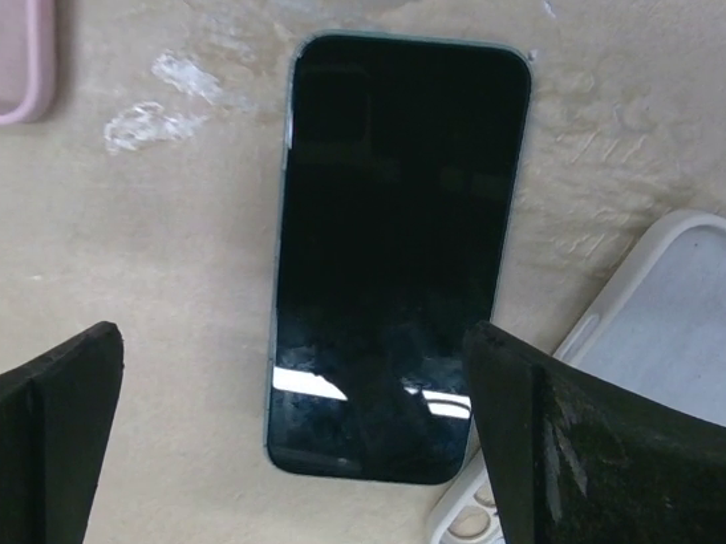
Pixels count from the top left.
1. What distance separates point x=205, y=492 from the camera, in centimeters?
Around 21.5 cm.
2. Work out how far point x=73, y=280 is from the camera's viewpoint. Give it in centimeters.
Roughly 18.7 cm from the viewpoint.
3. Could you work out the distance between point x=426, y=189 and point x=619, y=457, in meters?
It comes to 0.113 m.
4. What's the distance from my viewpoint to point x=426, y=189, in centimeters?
Depth: 18.2 cm.
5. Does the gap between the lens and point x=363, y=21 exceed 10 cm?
yes
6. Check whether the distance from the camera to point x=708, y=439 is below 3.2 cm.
no
